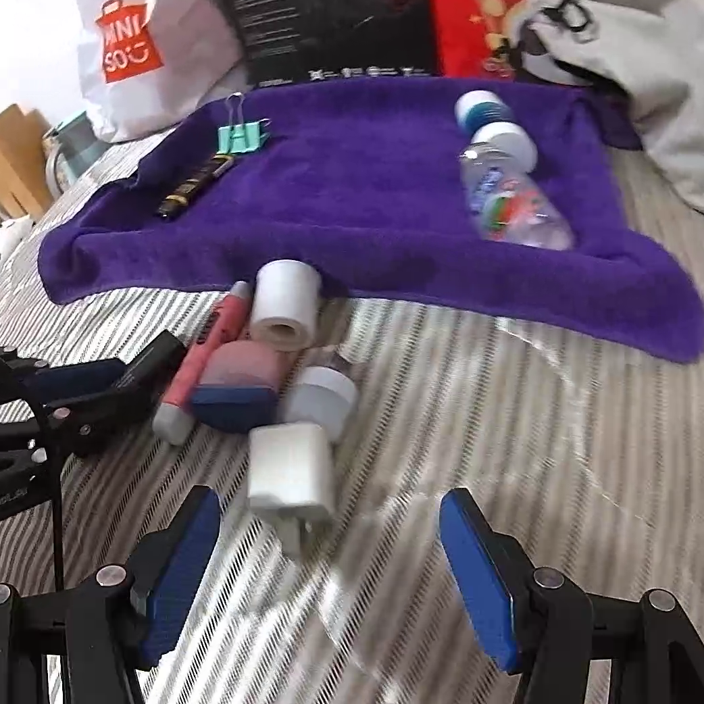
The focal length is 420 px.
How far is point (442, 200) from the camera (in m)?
0.21
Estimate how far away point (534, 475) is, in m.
0.13
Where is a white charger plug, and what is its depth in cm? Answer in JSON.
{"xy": [292, 478], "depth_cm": 12.8}
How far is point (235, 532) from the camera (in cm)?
14.7
